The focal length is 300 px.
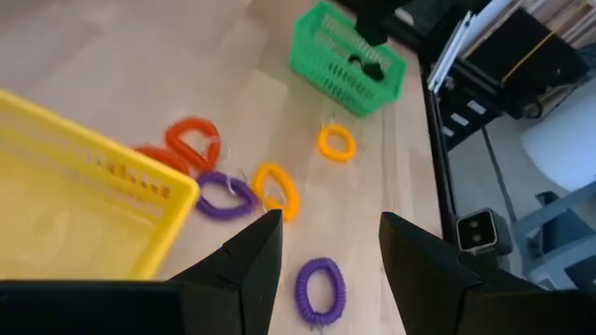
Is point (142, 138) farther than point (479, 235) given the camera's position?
No

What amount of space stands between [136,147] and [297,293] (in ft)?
0.599

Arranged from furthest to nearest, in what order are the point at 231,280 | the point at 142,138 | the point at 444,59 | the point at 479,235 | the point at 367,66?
the point at 444,59
the point at 367,66
the point at 479,235
the point at 142,138
the point at 231,280

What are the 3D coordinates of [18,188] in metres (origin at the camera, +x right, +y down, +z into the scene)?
(-0.187, 0.012, 0.198)

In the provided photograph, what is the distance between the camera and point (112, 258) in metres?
0.204

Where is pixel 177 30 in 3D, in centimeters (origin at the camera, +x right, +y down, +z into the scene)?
(-14.8, -16.9, 35.8)

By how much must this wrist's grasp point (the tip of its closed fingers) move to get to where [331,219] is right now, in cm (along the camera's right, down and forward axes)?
(2.3, 3.2, 20.9)

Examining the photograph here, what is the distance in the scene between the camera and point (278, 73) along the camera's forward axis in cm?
41.2

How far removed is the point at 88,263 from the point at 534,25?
0.855m

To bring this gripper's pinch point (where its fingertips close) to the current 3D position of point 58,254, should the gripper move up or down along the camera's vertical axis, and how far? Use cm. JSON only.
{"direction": "down", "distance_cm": 3.4}

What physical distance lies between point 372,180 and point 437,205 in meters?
0.118

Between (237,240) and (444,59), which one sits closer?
(237,240)

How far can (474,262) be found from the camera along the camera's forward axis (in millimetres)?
68

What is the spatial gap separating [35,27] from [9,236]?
0.650 feet

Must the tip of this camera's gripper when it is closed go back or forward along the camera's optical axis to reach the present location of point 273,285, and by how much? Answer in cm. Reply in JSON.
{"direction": "back", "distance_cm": 2.1}

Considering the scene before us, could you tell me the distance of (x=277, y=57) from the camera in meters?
0.430

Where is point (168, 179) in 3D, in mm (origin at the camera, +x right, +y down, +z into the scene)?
(-83, 5, 187)

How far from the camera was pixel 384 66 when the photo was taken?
45.0 centimetres

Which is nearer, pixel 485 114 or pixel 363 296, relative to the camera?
pixel 363 296

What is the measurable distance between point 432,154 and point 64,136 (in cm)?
48.5

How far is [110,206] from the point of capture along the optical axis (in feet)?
0.719

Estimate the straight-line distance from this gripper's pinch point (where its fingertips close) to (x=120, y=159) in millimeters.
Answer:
142

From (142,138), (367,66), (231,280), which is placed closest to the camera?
(231,280)

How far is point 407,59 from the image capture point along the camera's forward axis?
0.651 m

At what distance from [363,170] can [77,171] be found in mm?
298

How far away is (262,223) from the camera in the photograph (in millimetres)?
92

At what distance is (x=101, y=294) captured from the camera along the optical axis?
0.036 metres
